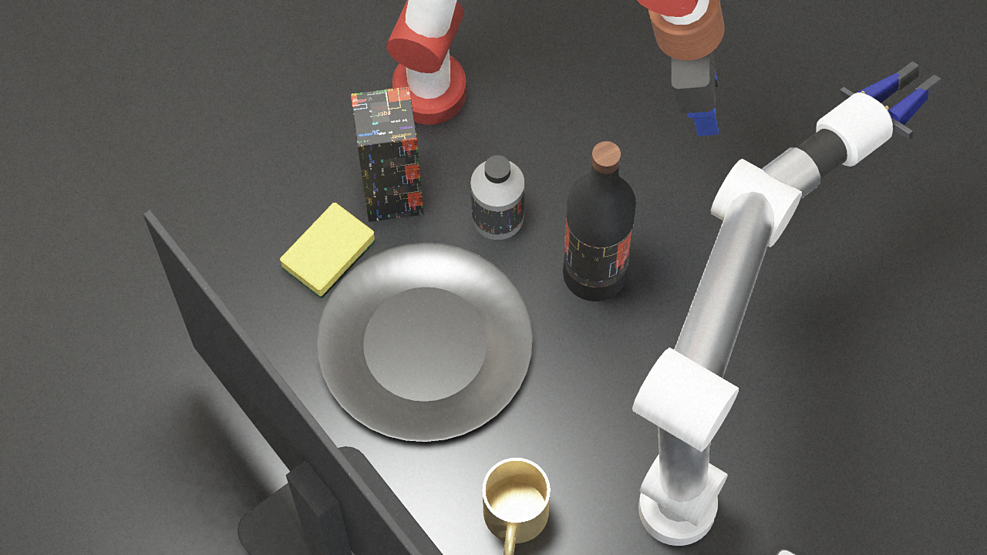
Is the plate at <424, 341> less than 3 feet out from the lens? No.
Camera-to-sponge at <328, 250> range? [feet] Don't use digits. Eight feet.
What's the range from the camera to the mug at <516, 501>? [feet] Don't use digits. Seven feet.
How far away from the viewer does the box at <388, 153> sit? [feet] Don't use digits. Seven feet.
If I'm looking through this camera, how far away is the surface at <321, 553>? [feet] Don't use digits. Seven feet.
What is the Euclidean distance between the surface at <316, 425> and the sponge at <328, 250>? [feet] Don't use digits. Two feet.
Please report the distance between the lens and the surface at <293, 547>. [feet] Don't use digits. Seven feet.
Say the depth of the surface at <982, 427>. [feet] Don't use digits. Seven feet.
